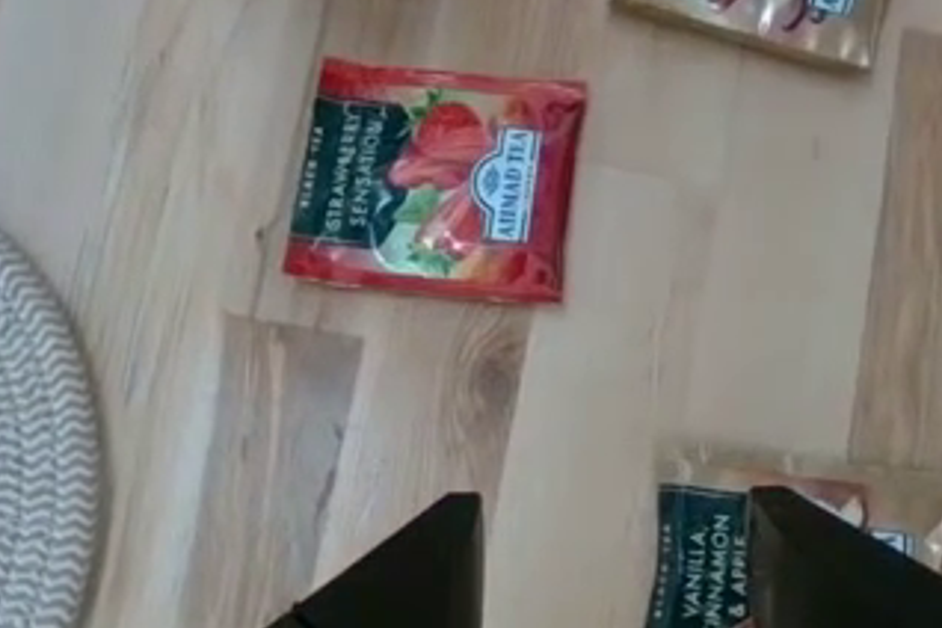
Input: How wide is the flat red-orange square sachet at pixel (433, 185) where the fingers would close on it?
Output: That'd be about 7.5 cm.
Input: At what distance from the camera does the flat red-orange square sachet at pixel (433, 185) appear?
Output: 26.3 cm from the camera.
